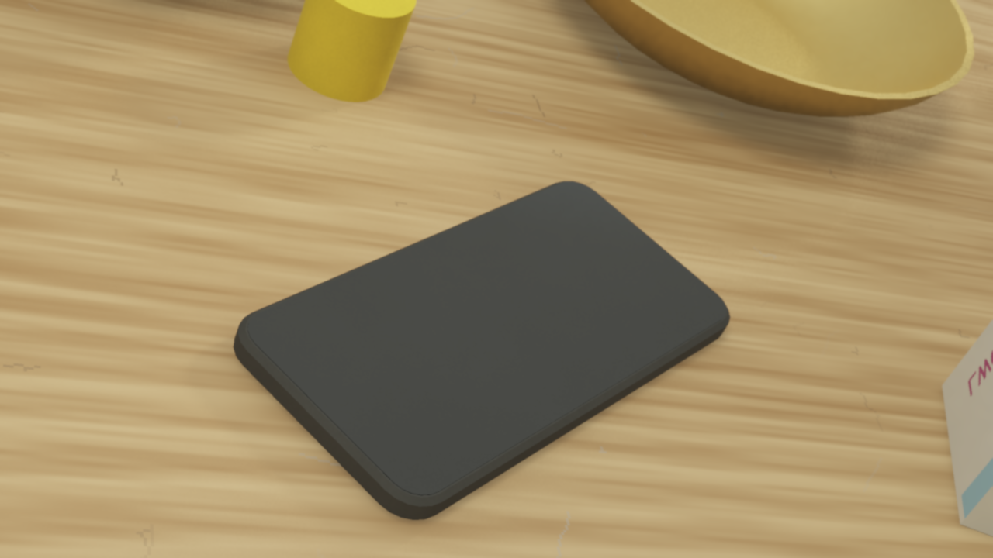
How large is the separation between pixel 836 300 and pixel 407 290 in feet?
0.508

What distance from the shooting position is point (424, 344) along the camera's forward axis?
1.275ft

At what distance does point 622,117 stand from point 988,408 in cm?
16.0

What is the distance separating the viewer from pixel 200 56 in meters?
0.461

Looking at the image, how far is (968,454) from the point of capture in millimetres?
433

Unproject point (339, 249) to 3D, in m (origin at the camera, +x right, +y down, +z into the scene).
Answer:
(-0.043, -0.008, 0.418)

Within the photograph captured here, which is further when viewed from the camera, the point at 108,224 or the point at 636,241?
the point at 636,241

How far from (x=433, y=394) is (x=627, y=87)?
0.645 ft

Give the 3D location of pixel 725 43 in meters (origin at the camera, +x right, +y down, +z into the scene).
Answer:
(0.087, -0.090, 0.579)

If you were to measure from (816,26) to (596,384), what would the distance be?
27.1cm

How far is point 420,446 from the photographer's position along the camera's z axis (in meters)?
0.362

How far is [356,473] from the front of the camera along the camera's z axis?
35.5 cm

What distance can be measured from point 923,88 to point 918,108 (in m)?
0.050

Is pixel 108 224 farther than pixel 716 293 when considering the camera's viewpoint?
No

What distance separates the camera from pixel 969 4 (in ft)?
2.302

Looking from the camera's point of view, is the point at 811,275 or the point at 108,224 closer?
the point at 108,224

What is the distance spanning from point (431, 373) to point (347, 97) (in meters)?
0.122

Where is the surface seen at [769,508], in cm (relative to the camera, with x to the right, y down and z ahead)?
(7.2, 6.0, 40.1)

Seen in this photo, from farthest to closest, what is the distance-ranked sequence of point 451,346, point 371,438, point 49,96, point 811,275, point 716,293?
point 811,275 > point 716,293 > point 49,96 > point 451,346 > point 371,438

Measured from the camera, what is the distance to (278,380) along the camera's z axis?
14.31 inches

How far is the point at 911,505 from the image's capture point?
16.61 inches

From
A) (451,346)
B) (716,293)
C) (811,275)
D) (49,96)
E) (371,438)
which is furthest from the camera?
(811,275)

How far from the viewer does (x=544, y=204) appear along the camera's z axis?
45.2 cm
